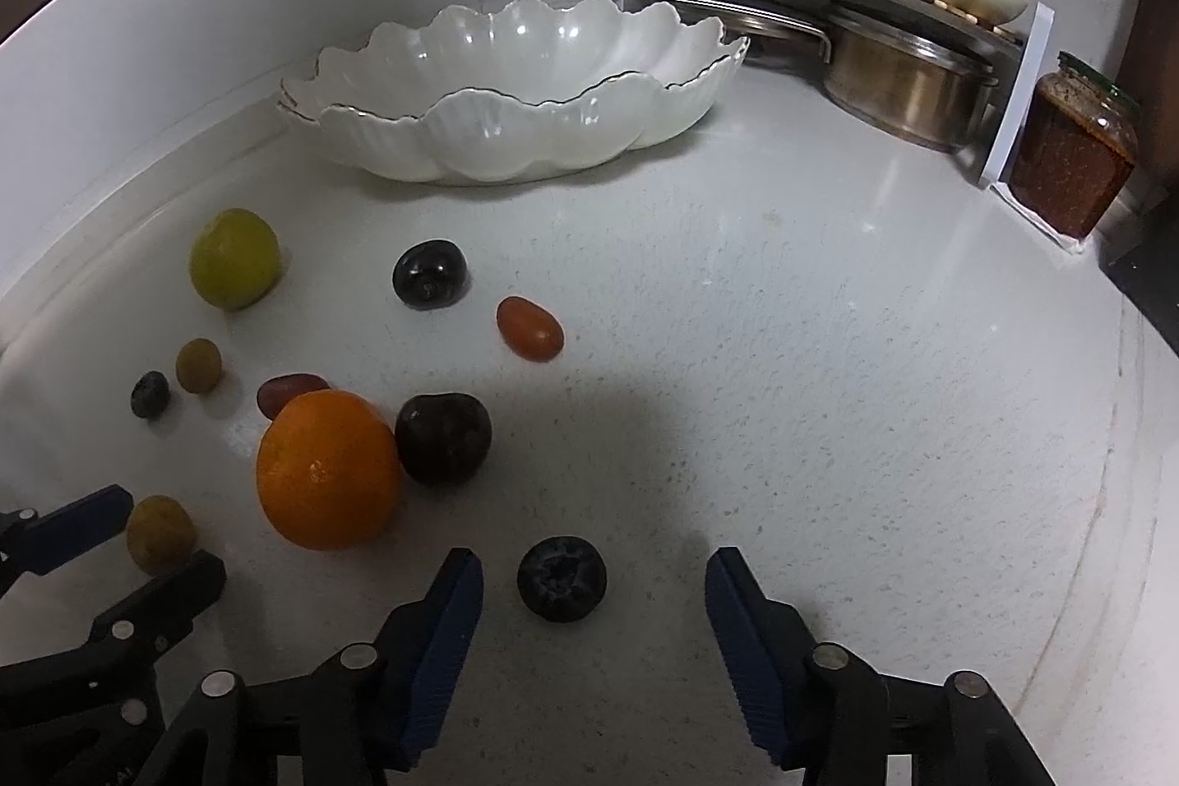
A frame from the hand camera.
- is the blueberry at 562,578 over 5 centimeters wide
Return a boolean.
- False
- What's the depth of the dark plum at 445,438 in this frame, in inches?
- Approximately 5.3 inches
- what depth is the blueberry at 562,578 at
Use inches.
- Approximately 4.7 inches
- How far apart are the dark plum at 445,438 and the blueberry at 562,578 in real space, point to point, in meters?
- Approximately 0.049 meters
